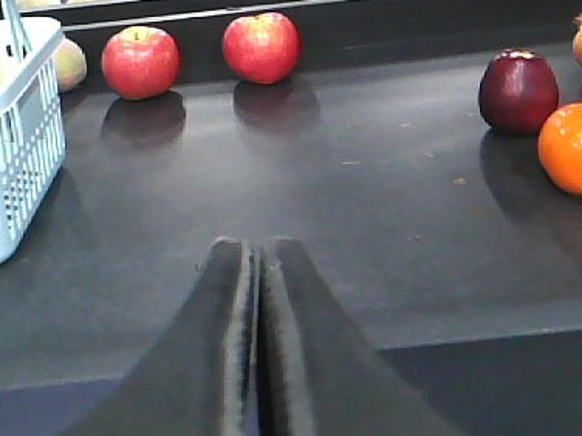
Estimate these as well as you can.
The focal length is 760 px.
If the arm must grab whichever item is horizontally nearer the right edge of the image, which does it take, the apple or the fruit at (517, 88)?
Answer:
the fruit
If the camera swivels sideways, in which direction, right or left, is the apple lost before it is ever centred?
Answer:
right
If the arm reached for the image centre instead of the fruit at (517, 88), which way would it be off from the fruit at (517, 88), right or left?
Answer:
left
